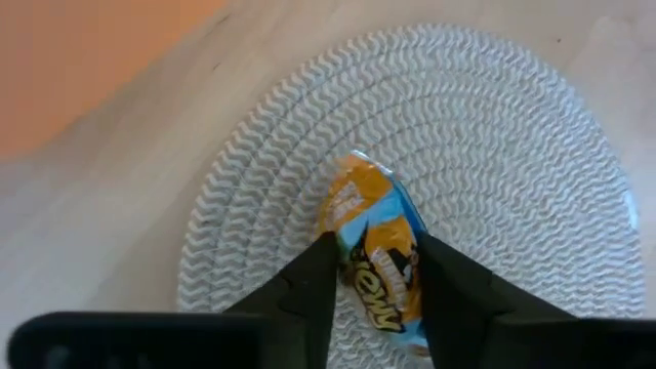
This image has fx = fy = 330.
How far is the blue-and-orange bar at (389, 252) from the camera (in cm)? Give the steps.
Actual size ≈ 2.9 cm
Opposite edges: (346, 282), (425, 229)
Apparent size = sqrt((425 - 346)^2 + (282 - 229)^2) = 95 px
Depth = focal length * actual size / apparent size = 330 * 2.9 / 95 = 10.1 cm
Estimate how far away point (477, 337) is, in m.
0.063
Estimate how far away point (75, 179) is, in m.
0.104
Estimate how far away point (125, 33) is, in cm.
10.9
